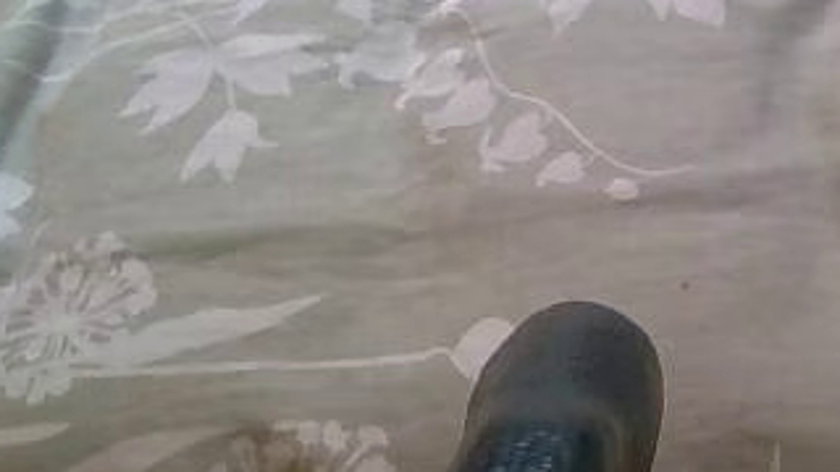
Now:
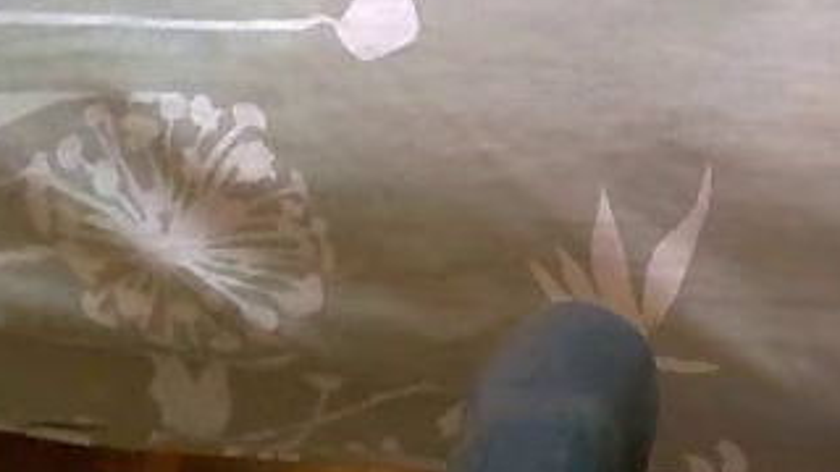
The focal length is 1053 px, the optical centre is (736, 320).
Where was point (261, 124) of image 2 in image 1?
[383, 442]
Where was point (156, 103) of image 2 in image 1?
[294, 430]
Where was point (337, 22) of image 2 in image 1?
[451, 351]
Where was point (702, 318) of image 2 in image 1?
out of view
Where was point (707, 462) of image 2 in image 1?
out of view
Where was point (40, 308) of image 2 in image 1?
out of view
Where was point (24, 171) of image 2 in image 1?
out of view
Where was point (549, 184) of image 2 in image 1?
out of view
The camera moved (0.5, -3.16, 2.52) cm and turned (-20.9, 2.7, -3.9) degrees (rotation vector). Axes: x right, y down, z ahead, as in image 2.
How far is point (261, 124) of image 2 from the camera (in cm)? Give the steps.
In image 1: (383, 442)
Lens distortion: small
With the camera's turn undone = (383, 442) rotated by (20.9, -2.7, 3.9) degrees = (321, 23)
Shift in y = 23 - 124 = -101 px
Pixels from centre = 23 - 320 = -297 px
Depth = (focal length × move down - pixels from centre × move ahead) / shift = (1053 × (-3.16) - (-297) × 2.52) / (-101) = (-3327.48 - (-748.44)) / (-101) = -2579.04 / (-101) = 25.5 cm
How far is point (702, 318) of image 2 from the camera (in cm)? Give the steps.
In image 1: out of view, so can't triangulate
Depth by eye ≈ 26.4 cm
